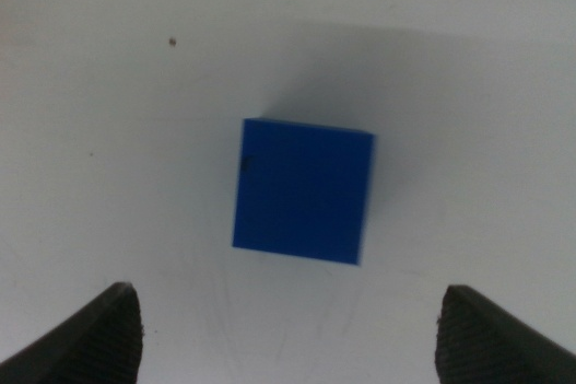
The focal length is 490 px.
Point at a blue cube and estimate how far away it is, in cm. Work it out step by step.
Position in the image: (304, 161)
Endpoints: (294, 255), (310, 125)
Span in the image = √((310 - 294)² + (255 - 125)²) = 131 px
Actual span ≈ 5.0 cm
Depth = focal length · actual span / span in the image = 490 · 5.0 / 131 = 18.7 cm
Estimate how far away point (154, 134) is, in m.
0.234
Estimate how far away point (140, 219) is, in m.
0.240
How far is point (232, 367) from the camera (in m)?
0.245
